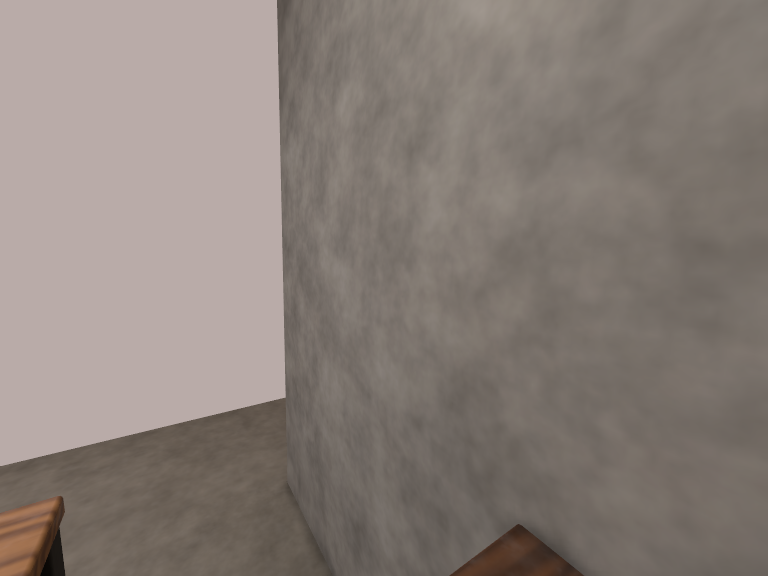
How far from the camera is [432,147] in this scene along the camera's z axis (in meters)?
0.67

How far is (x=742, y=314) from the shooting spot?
1.034 feet

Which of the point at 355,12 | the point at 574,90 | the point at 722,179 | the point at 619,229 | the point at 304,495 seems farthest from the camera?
the point at 304,495

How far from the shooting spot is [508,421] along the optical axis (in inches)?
21.58

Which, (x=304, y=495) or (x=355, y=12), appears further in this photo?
(x=304, y=495)

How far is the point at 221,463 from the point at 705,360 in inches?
89.08

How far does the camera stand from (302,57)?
1241 mm

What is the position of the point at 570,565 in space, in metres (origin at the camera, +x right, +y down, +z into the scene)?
(0.274, 0.407, 0.471)

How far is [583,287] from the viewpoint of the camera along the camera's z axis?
0.44 meters

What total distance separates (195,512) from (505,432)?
1.73m

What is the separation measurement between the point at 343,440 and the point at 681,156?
1.12 meters

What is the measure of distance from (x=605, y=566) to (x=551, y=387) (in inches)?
9.29

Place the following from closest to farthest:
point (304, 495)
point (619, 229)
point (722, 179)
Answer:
point (722, 179), point (619, 229), point (304, 495)

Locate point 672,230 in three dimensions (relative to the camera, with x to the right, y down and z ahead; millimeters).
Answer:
(320, -64, 356)

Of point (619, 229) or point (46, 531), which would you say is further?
point (46, 531)

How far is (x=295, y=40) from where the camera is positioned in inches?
50.94

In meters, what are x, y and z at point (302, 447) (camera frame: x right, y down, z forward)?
(-0.384, 0.751, 1.511)

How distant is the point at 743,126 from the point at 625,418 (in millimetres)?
336

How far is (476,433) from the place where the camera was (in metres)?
0.61

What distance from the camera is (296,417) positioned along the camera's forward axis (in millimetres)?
1564

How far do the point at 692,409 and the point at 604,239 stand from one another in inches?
8.32

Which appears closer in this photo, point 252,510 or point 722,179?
point 722,179

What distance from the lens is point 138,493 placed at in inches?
65.78
